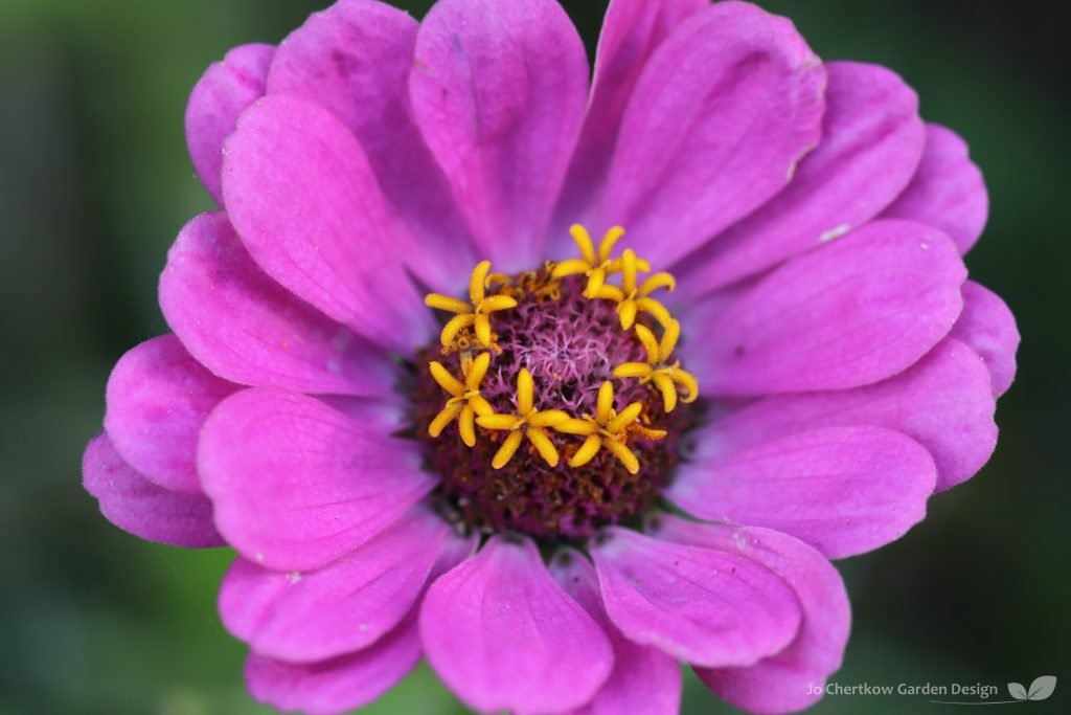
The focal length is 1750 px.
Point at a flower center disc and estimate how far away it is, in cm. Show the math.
Position in the image: (564, 384)
Opposite edges: (542, 268), (554, 538)
Apparent size = sqrt((554 - 542)^2 + (538 - 268)^2) = 270 px
True size: about 1.9 cm
Distance = focal length * true size / apparent size = 1750 * 1.9 / 270 = 12.3 cm
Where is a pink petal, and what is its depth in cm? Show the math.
Position in the image: (893, 404)
Opposite edges: (697, 432), (994, 404)
Apparent size = sqrt((994 - 697)^2 + (432 - 404)^2) = 298 px
True size: about 2.0 cm
Distance = focal length * true size / apparent size = 1750 * 2.0 / 298 = 11.7 cm
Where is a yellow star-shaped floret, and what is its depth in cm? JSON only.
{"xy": [608, 431], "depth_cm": 11.7}
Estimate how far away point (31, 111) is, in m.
0.155
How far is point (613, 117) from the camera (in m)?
0.126
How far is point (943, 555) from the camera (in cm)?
15.4
